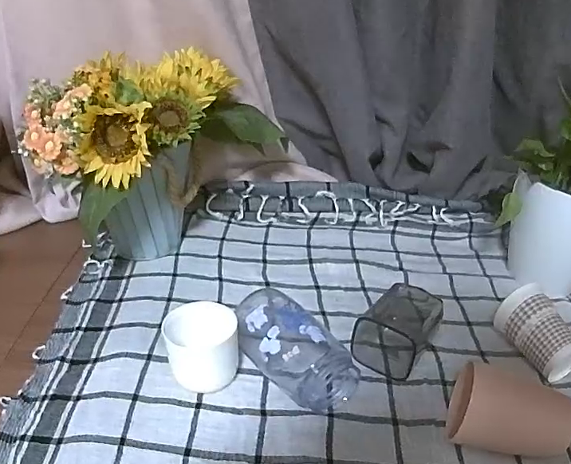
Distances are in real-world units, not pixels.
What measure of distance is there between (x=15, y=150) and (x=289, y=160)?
0.48 meters

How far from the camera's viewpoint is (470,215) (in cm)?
75.5

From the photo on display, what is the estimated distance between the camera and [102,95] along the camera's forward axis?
498 millimetres

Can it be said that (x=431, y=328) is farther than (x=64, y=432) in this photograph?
Yes

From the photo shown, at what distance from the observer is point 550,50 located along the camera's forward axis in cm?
59.3

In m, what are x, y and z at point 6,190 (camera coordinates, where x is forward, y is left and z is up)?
(0.784, 0.495, 0.096)

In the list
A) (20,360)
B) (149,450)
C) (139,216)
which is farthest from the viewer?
(139,216)

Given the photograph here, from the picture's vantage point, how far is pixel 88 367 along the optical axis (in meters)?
0.46

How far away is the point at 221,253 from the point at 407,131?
0.33 m

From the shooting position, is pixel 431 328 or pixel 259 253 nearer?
pixel 431 328

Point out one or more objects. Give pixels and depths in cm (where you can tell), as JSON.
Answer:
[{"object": "sunflower vase", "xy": [145, 213], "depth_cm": 61.2}, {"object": "clear printed cup", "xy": [297, 348]}, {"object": "white plant pot", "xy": [556, 237], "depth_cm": 56.0}, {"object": "tan cup", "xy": [512, 410], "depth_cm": 35.0}, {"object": "white cup", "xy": [201, 346]}, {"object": "patterned paper cup", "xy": [537, 332], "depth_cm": 46.0}]

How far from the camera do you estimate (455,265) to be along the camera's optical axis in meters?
0.66

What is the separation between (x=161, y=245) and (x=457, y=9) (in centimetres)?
51.3

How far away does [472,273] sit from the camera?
2.121 feet

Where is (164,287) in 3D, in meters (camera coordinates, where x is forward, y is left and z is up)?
(0.593, 0.149, -0.066)

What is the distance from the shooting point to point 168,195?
61.4 centimetres

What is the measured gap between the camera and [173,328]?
1.438ft

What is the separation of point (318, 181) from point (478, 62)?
12.16 inches
